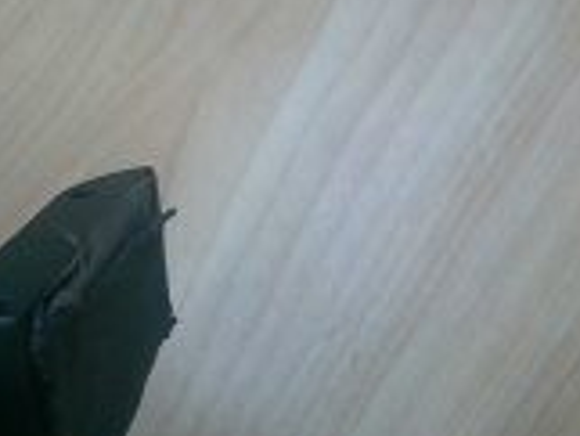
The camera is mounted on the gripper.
Quick one: how much further out is pixel x=365, y=52 than pixel x=473, y=254?
33 mm
Between pixel x=362, y=9 and pixel x=524, y=127, which is further from where the shot was taken?
pixel x=362, y=9
How far away does pixel x=344, y=354 sit from the point where this was shot?
172 mm
At what distance from the camera does pixel x=48, y=261 appear?
84 mm
How far away does pixel x=282, y=275 sit from the point where this was shot?
184 mm
Estimate how far pixel x=344, y=354 lies from pixel x=524, y=127 in the physical scene.
69 mm
how far is it pixel x=473, y=254 to pixel x=48, y=261
111 mm
